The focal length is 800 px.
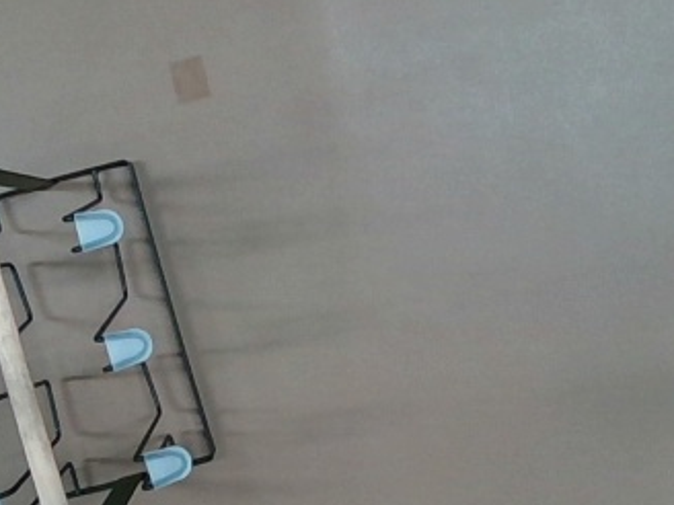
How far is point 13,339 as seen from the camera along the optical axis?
1.260 feet

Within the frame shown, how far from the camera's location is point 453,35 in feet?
1.89

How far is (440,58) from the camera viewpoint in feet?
1.89

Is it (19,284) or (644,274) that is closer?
(19,284)

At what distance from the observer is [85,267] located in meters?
0.56

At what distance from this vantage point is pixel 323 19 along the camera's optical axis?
569mm

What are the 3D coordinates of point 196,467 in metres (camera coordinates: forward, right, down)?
(0.576, -0.105, 0.159)

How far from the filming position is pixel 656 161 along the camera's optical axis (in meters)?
0.59

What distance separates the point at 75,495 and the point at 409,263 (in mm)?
301

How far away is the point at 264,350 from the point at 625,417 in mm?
270

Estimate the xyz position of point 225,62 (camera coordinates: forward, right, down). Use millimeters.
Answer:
(564, -80, -134)

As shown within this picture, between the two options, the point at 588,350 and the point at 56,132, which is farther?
the point at 588,350

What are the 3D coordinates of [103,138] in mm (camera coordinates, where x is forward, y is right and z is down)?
(560, -167, -81)

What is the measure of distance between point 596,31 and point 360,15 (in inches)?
6.52

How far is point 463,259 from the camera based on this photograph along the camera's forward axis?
58.5 centimetres

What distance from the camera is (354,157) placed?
0.57 metres

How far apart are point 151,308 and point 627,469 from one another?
14.59 inches

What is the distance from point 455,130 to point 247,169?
0.15 meters

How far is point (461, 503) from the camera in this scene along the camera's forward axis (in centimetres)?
59.4

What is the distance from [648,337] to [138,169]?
1.272ft
